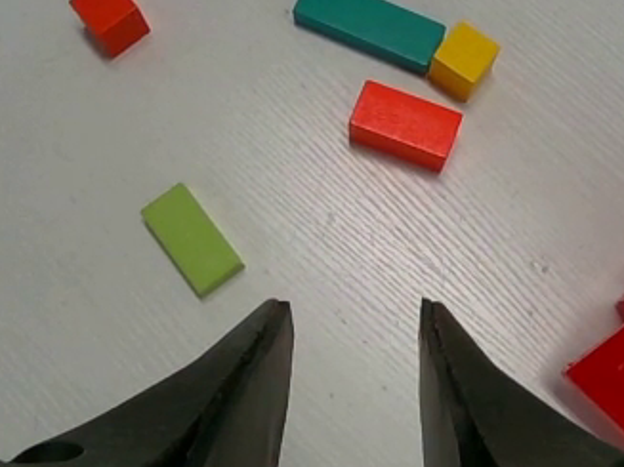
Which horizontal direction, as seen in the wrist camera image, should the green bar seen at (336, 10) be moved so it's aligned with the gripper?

Right

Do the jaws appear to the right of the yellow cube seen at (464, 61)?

No

